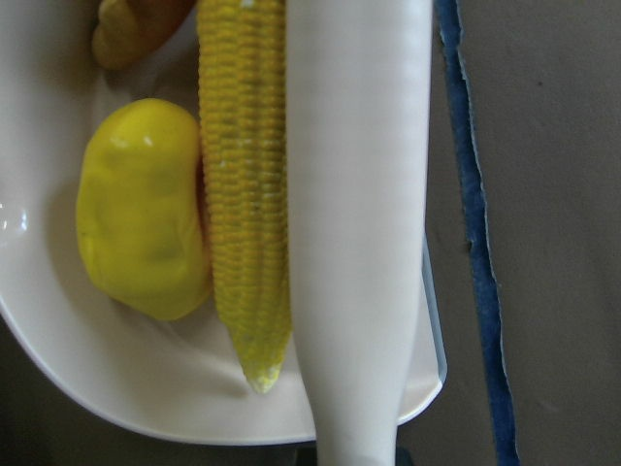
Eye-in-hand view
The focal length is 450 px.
* **camera range to the point at (606, 395):** 0.19 meters
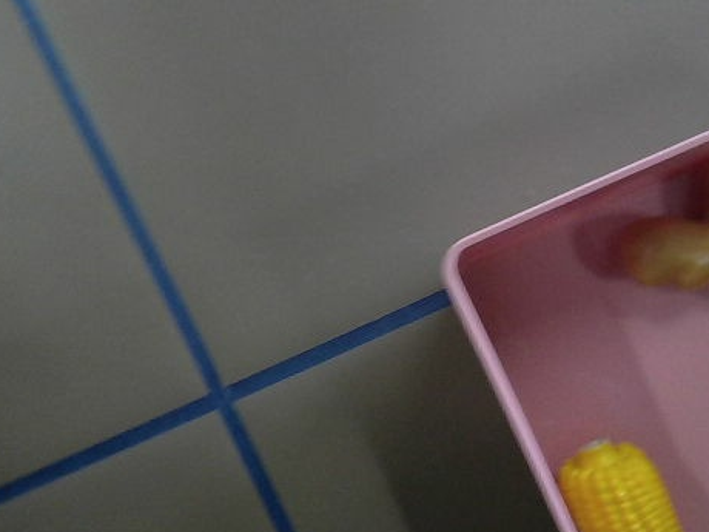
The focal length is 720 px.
* **camera range to the point at (668, 488):** 0.38 meters
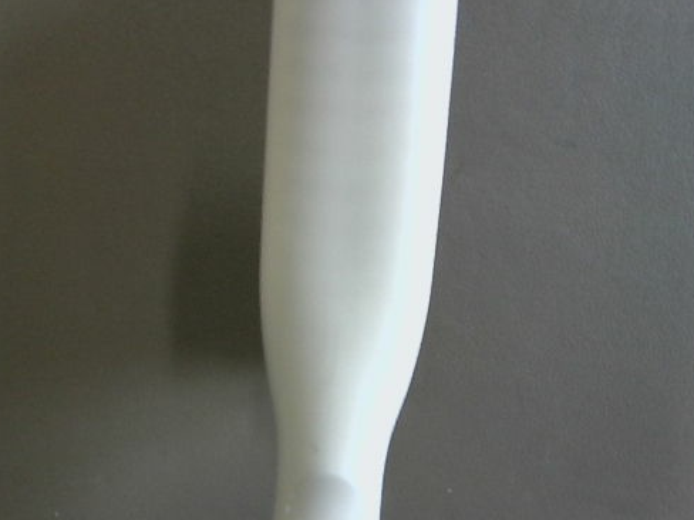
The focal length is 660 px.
* **camera range to the point at (384, 478):** 0.21 meters
